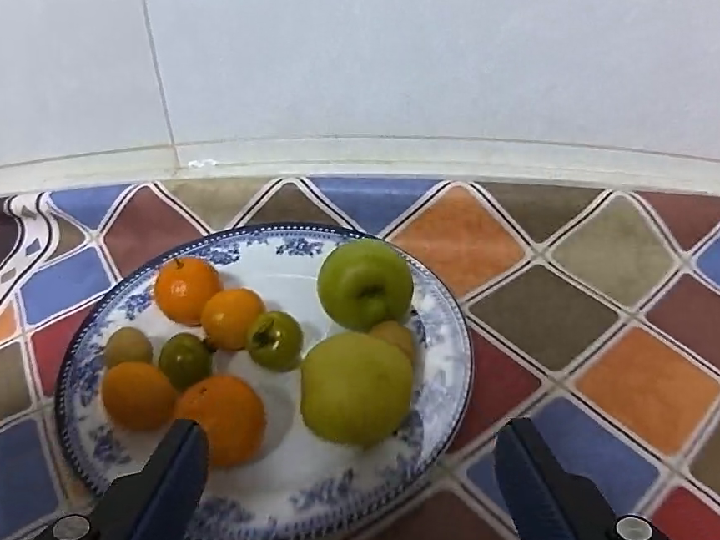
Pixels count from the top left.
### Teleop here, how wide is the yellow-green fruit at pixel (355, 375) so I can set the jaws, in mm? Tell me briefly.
Something like 45mm.

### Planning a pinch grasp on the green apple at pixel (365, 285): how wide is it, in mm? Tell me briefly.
Best guess: 48mm.

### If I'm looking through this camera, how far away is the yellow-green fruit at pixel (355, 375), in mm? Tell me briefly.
202mm from the camera.

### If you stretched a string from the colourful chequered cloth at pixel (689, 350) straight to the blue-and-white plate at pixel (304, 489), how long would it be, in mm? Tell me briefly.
About 224mm.

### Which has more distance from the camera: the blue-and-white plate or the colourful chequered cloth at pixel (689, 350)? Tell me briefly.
The colourful chequered cloth.

